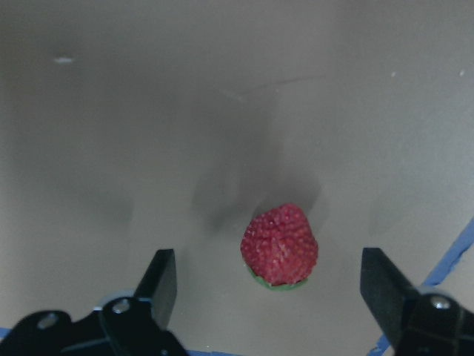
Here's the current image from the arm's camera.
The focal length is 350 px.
Quick one: is the strawberry under 70 mm wide?
Answer: yes
Depth estimate for the strawberry, please.
Answer: 139 mm
